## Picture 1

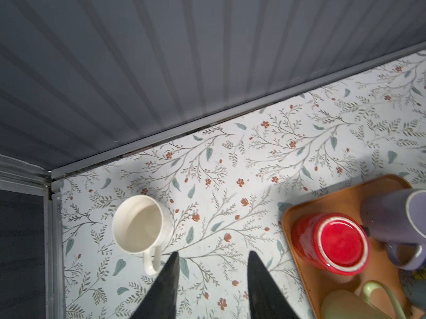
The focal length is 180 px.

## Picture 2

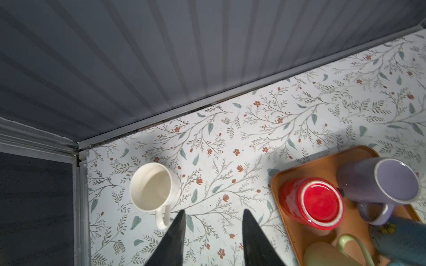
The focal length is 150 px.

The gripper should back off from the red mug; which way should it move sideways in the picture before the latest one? left
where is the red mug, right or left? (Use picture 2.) right
